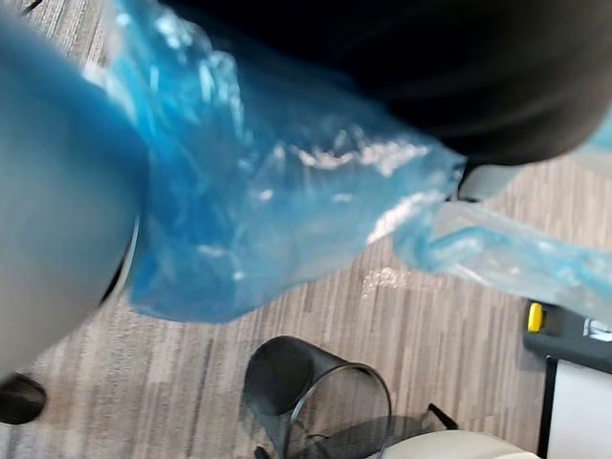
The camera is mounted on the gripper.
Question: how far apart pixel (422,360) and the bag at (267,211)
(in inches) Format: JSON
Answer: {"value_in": 44.2}

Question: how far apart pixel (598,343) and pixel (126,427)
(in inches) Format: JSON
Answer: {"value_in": 59.7}

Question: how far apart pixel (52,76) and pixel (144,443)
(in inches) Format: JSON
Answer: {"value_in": 29.5}

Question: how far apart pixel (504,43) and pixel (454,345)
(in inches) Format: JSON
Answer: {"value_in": 50.5}

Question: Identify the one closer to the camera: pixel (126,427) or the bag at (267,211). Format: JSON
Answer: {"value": "bag at (267,211)"}

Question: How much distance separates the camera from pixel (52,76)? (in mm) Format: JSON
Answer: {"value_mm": 44}

